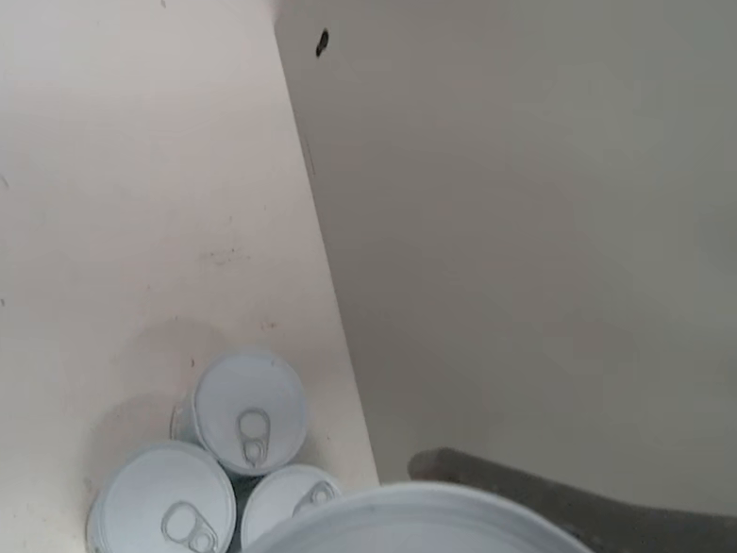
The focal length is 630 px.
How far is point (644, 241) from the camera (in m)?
0.272
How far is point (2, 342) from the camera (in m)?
0.393
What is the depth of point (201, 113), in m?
0.521
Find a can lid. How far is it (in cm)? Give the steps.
Pixel: (248, 389)
Edges: (196, 422), (305, 401)
Apparent size = √((305 - 196)² + (422 - 401)²) = 111 px
True size ≈ 7.0 cm
Distance = focal length · true size / apparent size = 630 · 7.0 / 111 = 39.7 cm
